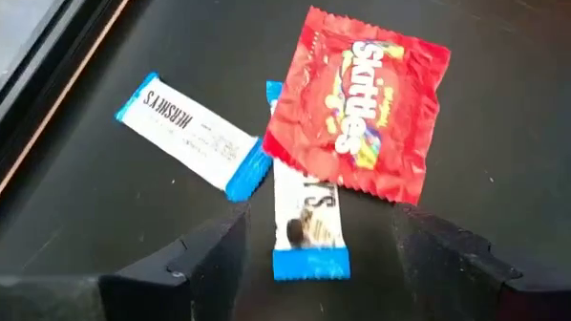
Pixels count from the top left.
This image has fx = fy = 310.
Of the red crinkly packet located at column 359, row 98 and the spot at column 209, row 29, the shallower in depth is the red crinkly packet located at column 359, row 98.
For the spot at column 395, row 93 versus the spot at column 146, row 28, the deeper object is the spot at column 146, row 28.
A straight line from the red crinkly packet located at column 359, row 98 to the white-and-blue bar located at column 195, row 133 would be 8.4 centimeters long.
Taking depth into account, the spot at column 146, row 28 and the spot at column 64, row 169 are 9.8 centimeters apart.
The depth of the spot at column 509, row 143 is 14.2 centimeters.
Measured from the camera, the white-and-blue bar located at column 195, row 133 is 16.1 centimeters away.
